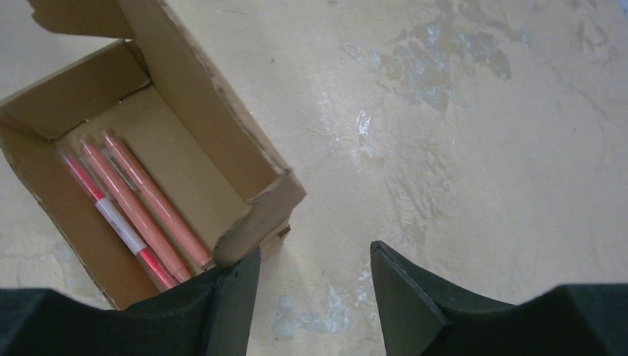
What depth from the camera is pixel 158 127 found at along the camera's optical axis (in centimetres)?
25.8

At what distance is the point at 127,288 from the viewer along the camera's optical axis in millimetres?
196

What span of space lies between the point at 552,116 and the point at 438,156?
0.13 meters

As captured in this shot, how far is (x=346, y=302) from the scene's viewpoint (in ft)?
0.79

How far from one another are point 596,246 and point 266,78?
32.7cm

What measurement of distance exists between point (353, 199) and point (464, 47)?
0.669ft

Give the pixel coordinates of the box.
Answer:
(186, 126)

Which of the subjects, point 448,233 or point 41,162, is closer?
point 41,162

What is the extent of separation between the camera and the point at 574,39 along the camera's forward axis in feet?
1.14

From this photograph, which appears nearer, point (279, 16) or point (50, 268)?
point (50, 268)

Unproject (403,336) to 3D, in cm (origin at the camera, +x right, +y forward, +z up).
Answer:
(2.4, 9.2, -4.5)

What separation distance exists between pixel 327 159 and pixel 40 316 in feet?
0.81

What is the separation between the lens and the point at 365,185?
27.2cm

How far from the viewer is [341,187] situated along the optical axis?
0.27 m

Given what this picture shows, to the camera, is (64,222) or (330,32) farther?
(330,32)

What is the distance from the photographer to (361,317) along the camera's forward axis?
0.786 ft

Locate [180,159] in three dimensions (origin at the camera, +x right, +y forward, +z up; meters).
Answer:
(-0.110, 0.253, 0.018)

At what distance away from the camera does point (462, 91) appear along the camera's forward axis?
1.021 ft
